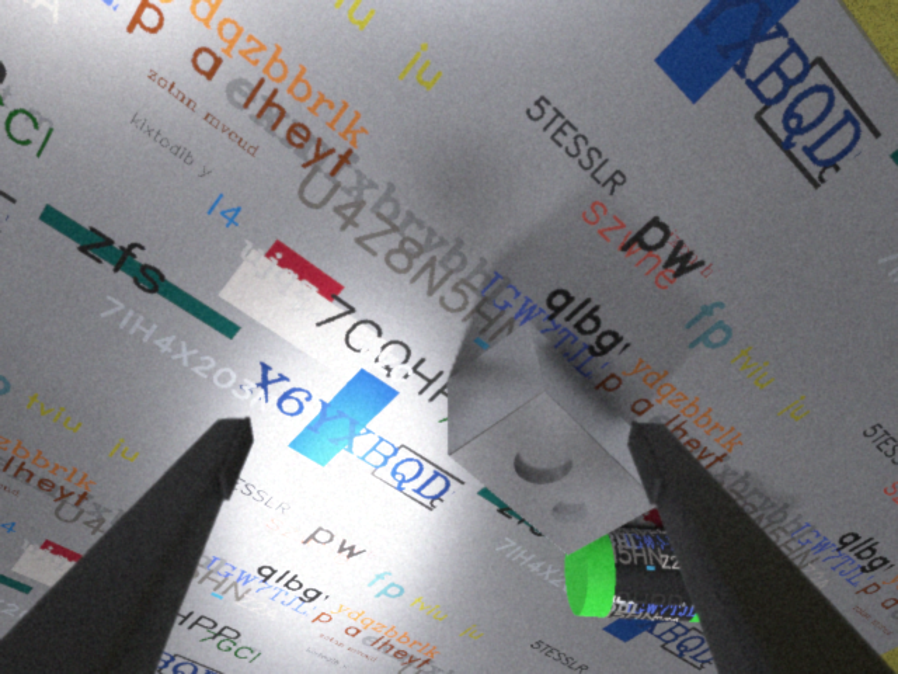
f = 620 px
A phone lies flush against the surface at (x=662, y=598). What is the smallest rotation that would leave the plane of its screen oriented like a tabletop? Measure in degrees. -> 20
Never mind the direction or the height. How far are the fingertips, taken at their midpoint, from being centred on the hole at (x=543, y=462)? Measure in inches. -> 4.1
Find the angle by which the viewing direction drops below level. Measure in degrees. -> 58
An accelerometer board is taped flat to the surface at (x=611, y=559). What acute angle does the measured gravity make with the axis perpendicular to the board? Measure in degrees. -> 66
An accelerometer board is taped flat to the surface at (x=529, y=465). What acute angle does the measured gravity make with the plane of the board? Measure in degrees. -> 89
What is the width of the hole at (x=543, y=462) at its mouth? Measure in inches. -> 1.0
